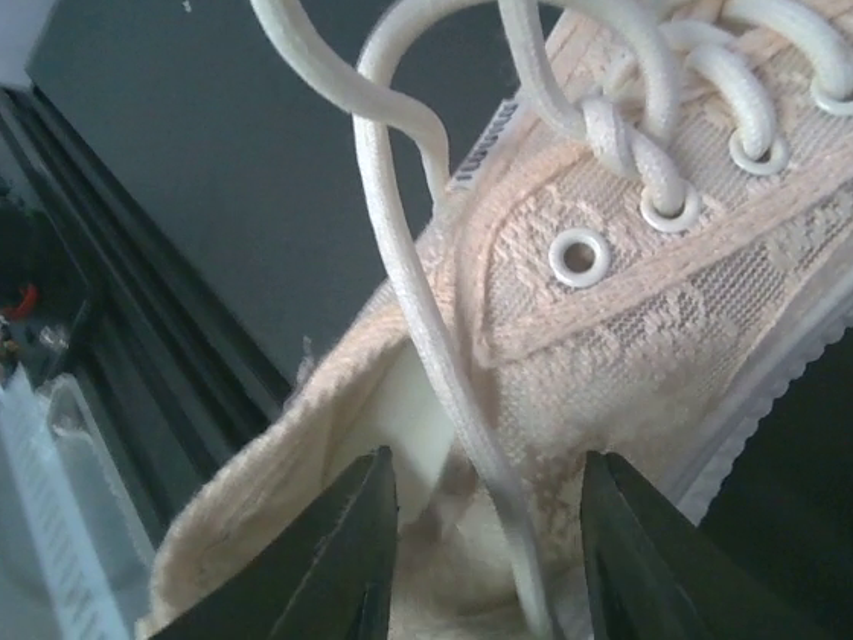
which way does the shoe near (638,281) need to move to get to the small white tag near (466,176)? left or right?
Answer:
Left
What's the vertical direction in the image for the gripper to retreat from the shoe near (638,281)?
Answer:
Down
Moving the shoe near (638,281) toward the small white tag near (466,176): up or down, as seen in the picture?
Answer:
Up
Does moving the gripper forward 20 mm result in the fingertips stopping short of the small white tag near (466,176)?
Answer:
Yes
